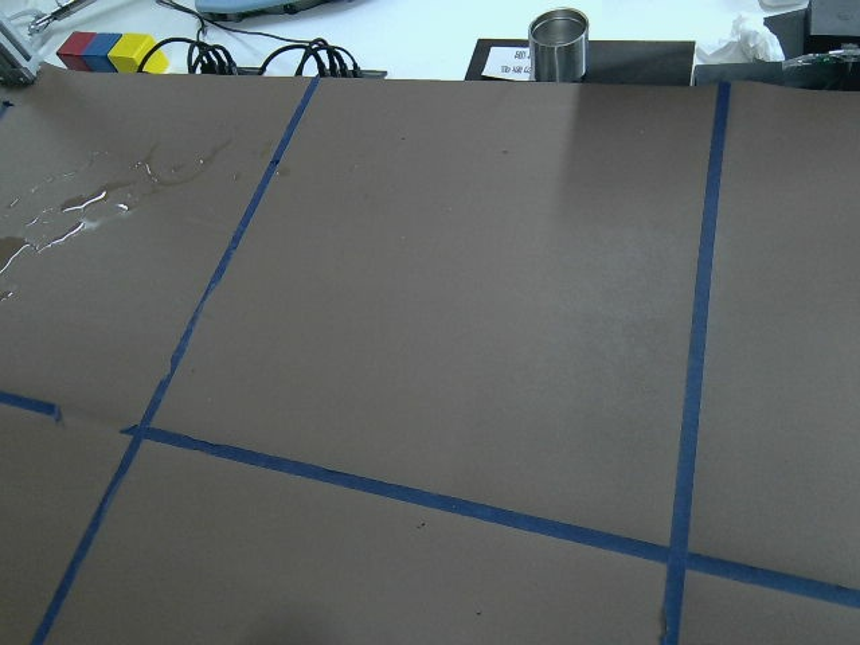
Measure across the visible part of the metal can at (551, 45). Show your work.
Physical size ≈ 5.4 cm
Endpoints: (530, 45), (587, 45)
Apparent size = 587 − 530 = 57 px
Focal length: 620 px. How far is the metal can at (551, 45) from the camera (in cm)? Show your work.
Distance from the camera = focal length × physical size ÷ apparent size = 620 × 5.4 ÷ 57 = 58.7 cm
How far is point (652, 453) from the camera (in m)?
0.40
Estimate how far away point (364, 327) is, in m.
0.49
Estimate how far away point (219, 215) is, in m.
0.58
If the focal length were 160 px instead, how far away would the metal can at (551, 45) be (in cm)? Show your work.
Distance from the camera = focal length × physical size ÷ apparent size = 160 × 5.4 ÷ 57 = 15.2 cm
